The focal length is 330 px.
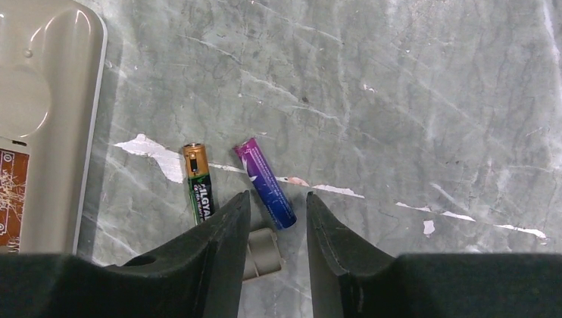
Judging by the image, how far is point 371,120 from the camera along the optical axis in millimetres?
149

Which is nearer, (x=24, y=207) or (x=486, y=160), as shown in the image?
(x=24, y=207)

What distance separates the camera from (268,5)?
139mm

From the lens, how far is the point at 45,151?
4.97 inches

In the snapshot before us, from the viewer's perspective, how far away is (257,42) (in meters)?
0.142

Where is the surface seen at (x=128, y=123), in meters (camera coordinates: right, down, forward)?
(-0.067, -0.015, 0.146)

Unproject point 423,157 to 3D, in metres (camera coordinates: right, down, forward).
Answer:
(0.068, -0.001, 0.153)

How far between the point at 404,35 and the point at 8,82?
0.156 metres

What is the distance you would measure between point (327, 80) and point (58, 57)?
10.5cm

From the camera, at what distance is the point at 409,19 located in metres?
0.142

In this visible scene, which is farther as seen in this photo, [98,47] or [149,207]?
[149,207]

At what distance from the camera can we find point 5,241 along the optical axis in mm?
140

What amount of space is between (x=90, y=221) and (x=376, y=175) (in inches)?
5.30

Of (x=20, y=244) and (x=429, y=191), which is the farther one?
(x=429, y=191)

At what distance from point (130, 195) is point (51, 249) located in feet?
0.119

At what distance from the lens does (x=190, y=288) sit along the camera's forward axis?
0.201 ft

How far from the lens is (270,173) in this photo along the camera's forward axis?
0.147m

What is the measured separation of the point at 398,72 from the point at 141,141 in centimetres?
11.9

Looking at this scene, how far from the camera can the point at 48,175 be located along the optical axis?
0.129m

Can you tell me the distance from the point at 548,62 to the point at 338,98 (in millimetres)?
100

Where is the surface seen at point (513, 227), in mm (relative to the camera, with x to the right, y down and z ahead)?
(118, 35, 162)
